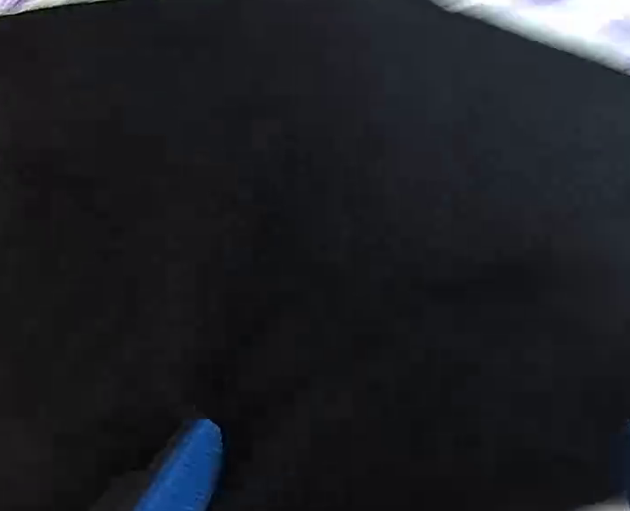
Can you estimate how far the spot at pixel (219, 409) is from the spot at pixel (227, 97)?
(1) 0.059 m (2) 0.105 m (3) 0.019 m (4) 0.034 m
(2)
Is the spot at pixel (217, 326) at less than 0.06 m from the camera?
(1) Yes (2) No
(2)
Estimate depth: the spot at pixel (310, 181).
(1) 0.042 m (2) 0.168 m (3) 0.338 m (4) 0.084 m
(2)
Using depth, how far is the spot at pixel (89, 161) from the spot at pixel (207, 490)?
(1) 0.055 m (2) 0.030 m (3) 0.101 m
(3)
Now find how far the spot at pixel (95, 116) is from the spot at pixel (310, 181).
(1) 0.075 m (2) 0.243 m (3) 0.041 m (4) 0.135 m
(1)
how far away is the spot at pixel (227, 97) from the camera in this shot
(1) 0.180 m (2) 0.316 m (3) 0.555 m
(1)
